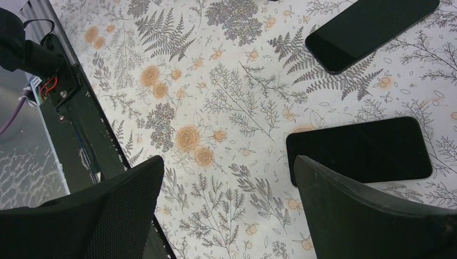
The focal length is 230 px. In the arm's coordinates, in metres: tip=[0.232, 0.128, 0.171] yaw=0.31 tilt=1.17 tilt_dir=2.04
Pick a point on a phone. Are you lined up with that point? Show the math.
Phone: at (373, 151)
Going straight down, the gripper lands at: (275, 178)
Error right in the image: about 0.114 m
Error up in the image: about 0.026 m
Image right, in the arm's axes = (cos(yaw), sin(yaw)) = (cos(0.31), sin(0.31)) = (0.952, 0.305)
Image up, in the arm's axes = (-sin(yaw), cos(yaw)) = (-0.305, 0.952)
Move = error right * image right + error up * image up = 0.114 * (0.952, 0.305) + 0.026 * (-0.305, 0.952) = (0.101, 0.060) m
Goal = tip + move = (0.232, 0.128) + (0.101, 0.060) = (0.333, 0.188) m
Length of the move = sqrt(0.101^2 + 0.060^2) = 0.117 m
Lined up (within 0.02 m)? 0.117 >= 0.02, so no
